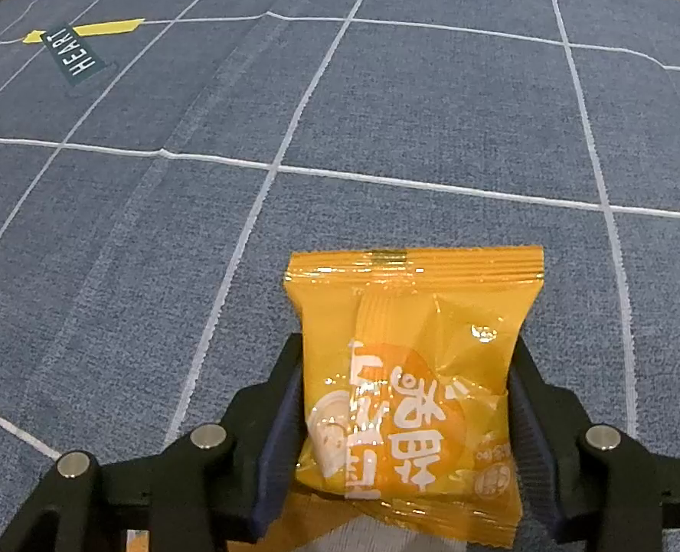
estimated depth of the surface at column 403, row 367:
9.9 cm
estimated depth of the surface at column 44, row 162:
19.8 cm
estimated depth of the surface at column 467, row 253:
11.5 cm
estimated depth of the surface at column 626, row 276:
13.4 cm
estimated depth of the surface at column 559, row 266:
13.9 cm
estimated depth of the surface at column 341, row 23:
24.0 cm
